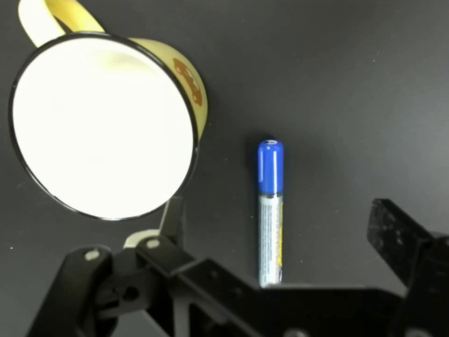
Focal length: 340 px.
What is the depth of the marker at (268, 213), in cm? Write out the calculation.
Physical span ≈ 1.6 cm
Opposite edges: (259, 213), (282, 213)
Span in pixels = 282 - 259 = 23 px
Distance from the camera = focal length * physical span / span in pixels = 340 * 1.6 / 23 = 23.7 cm
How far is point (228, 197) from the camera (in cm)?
27.0
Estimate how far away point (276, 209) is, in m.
0.25
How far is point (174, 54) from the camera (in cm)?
20.2
